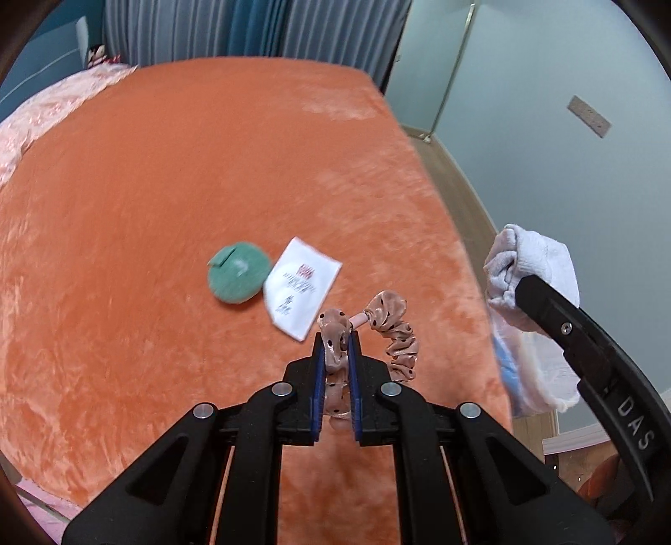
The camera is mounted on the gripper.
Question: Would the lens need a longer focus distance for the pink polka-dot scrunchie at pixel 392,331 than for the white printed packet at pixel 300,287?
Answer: no

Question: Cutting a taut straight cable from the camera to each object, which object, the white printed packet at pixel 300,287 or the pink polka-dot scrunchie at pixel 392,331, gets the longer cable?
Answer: the white printed packet

